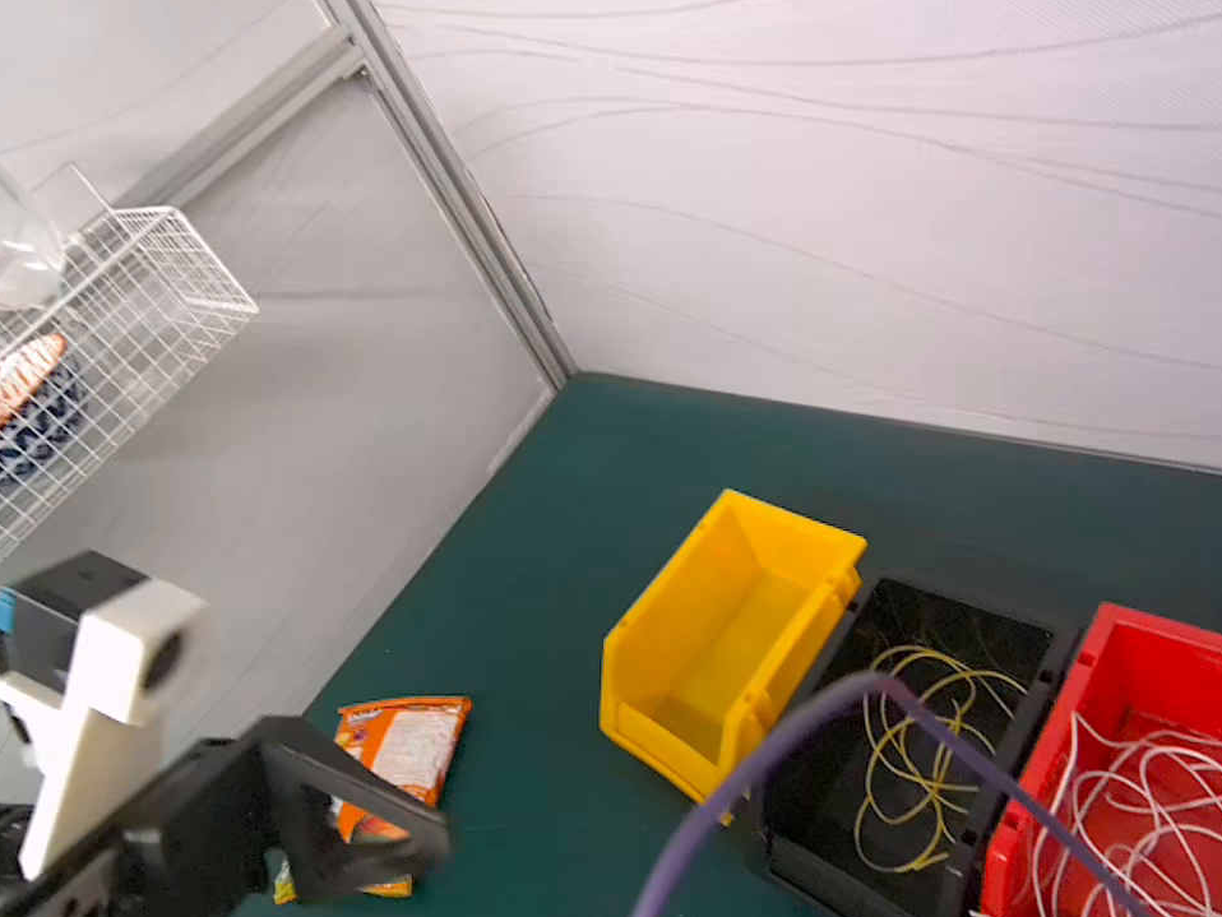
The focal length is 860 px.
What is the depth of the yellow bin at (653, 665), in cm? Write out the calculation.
Physical size ≈ 19.1 cm
Edges: (636, 757), (808, 518)
Size in pixels = √((808 - 636)² + (757 - 518)²) = 294 px
Depth = focal length × physical size / size in pixels = 860 × 19.1 / 294 = 55.9 cm
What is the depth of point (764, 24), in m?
0.586
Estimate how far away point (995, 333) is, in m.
0.635
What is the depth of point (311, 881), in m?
0.319
